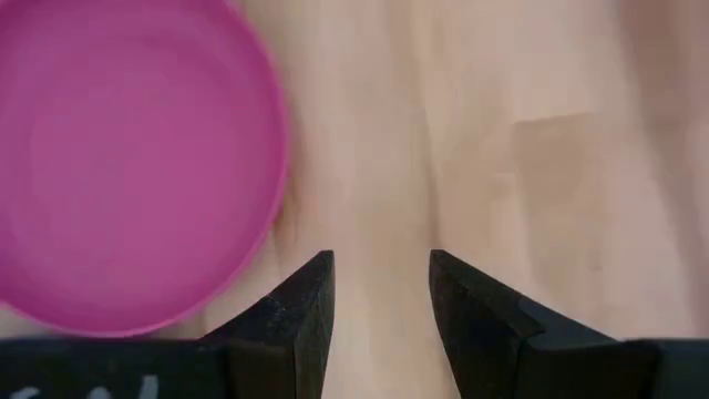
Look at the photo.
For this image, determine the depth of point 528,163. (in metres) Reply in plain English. The distance from the camera to point 528,163 is 0.189 metres.
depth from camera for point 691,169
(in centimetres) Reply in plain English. The distance from the camera to point 691,169 is 18.4 centimetres.
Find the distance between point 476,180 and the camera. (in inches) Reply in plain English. The estimated depth of point 476,180 from the camera is 7.5 inches.
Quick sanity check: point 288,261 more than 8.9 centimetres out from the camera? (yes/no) yes
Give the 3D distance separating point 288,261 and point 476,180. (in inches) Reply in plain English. Straight-line distance, point 288,261 to point 476,180: 4.3 inches.
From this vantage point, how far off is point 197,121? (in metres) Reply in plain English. Point 197,121 appears at a camera distance of 0.199 metres.
